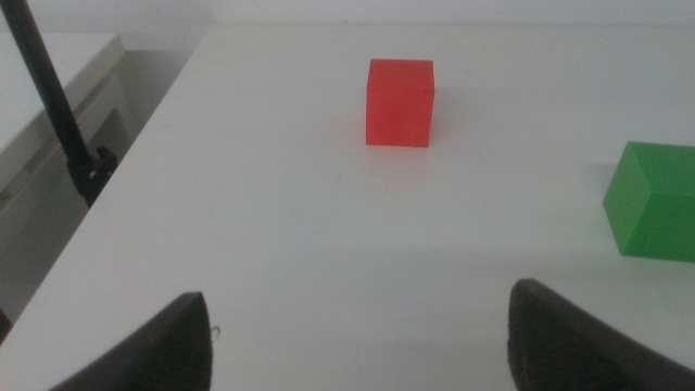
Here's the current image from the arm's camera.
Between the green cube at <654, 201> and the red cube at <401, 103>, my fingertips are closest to the green cube.
